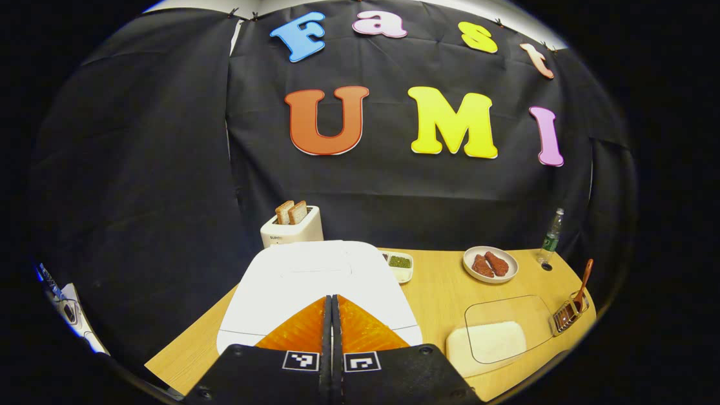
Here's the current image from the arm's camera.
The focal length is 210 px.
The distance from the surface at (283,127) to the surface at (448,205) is 69.3 centimeters.
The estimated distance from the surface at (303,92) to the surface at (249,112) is 24.1 centimeters.
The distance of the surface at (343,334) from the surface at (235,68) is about 106.1 centimeters.
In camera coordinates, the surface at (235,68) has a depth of 60.1 centimeters.
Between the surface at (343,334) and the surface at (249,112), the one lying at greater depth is the surface at (249,112).
